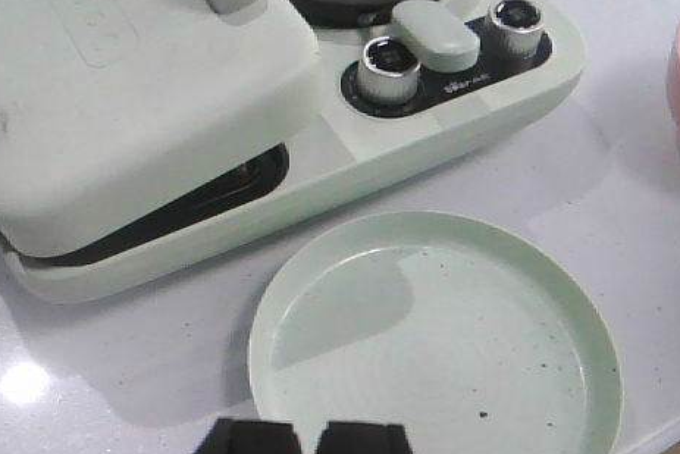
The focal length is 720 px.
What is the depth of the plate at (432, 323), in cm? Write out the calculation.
Physical span ≈ 18.4 cm
Edge pixels: (275, 277), (610, 448)
Apparent span = √((610 − 275)² + (448 − 277)²) = 376 px
Distance from the camera = focal length × physical span / apparent span = 720 × 18.4 / 376 = 35.2 cm
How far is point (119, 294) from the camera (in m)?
0.39
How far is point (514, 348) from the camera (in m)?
0.38
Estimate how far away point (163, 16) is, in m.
0.33
